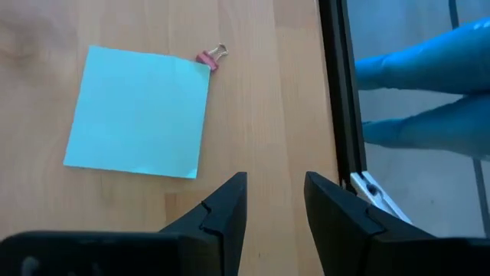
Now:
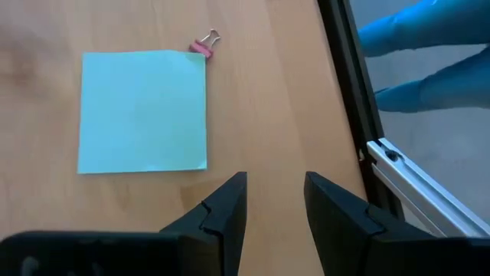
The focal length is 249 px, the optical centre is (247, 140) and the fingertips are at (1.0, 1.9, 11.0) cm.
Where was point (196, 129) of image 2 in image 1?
[192, 137]
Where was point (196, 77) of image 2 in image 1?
[199, 87]
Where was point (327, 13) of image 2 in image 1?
[329, 42]
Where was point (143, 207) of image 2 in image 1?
[126, 209]
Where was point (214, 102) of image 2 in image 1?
[212, 114]
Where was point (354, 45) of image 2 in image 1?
[350, 75]
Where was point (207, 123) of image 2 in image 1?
[203, 134]
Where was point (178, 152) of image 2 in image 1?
[169, 158]
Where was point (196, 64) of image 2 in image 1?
[200, 74]
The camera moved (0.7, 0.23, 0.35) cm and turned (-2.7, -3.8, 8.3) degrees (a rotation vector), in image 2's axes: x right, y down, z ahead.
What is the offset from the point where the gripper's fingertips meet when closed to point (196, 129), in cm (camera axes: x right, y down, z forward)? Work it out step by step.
Same point in image 1: (192, 137)
Lens distortion: small
Corrected for the turn = (192, 137) rotated by (2.7, 3.8, -8.3) degrees = (208, 132)
Disparity in x = 208 - 196 = 12 px
Pixels from centre = 208 - 247 = -39 px
Depth = (focal length * move right - pixels from centre * move ahead) / disparity = (249 * 0.7 - (-39) * 0.35) / 12 = (174.3 - (-13.65)) / 12 = 187.95 / 12 = 15.7 cm
Right of the camera = (x - centre x) * depth / focal length = (196 - 247) * 15.7 / 249 = -3.2 cm
Down from the camera = (y - centre y) * depth / focal length = (129 - 140) * 15.7 / 249 = -0.7 cm
Offset = (right, down, depth) - fingertips = (-3.2, -0.7, 15.7) - (1.0, 1.9, 11.0) = (-4.2, -2.6, 4.7) cm
Between the fingers? no
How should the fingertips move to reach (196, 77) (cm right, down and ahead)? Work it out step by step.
Same point in image 1: (199, 87)
Lens distortion: small
Corrected for the turn = (199, 87) rotated by (2.7, 3.8, -8.3) degrees = (208, 82)
Disparity in x = 208 - 196 = 12 px
Pixels from centre = 208 - 247 = -39 px
Depth = (focal length * move right - pixels from centre * move ahead) / disparity = (249 * 0.7 - (-39) * 0.35) / 12 = (174.3 - (-13.65)) / 12 = 187.95 / 12 = 15.7 cm
Right of the camera = (x - centre x) * depth / focal length = (196 - 247) * 15.7 / 249 = -3.2 cm
Down from the camera = (y - centre y) * depth / focal length = (77 - 140) * 15.7 / 249 = -4.0 cm
Offset = (right, down, depth) - fingertips = (-3.2, -4.0, 15.7) - (1.0, 1.9, 11.0) = (-4.2, -5.9, 4.7) cm
Between the fingers? no
